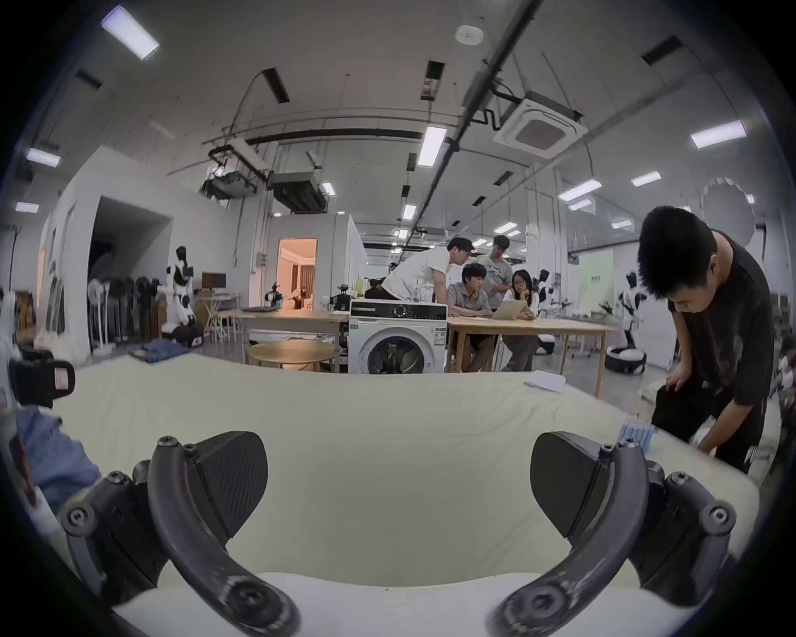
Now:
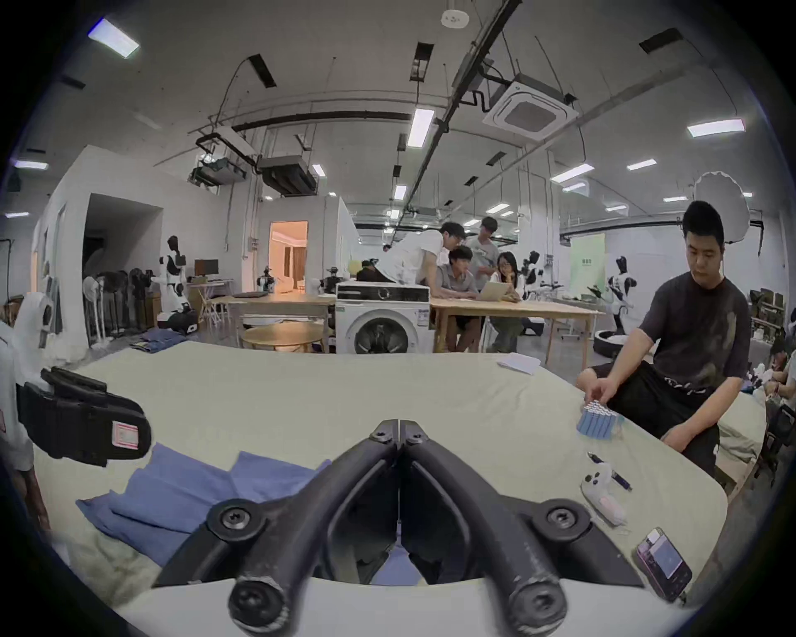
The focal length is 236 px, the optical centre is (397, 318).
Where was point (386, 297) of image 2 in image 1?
[402, 315]
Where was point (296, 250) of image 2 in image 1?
[303, 268]
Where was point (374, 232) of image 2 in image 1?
[381, 252]
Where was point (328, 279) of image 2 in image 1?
[337, 297]
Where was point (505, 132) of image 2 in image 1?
[514, 150]
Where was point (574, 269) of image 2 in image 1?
[583, 287]
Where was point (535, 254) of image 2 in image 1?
[545, 272]
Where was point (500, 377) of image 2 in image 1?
[530, 396]
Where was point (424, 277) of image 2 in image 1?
[435, 296]
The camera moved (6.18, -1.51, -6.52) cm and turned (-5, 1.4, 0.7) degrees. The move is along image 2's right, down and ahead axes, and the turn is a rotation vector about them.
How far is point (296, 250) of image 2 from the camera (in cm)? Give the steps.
Match in image 1: (303, 268)
Lens distortion: too large to triangulate
Depth by eye ≈ 611.2 cm
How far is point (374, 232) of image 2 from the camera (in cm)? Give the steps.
Match in image 1: (381, 252)
Lens distortion: small
With the camera's turn undone = (381, 252) rotated by (5, -1.4, -0.7) degrees = (374, 229)
Disparity in y = 229 - 232 = -3 px, too small to triangulate
Depth by eye ≈ 829.2 cm
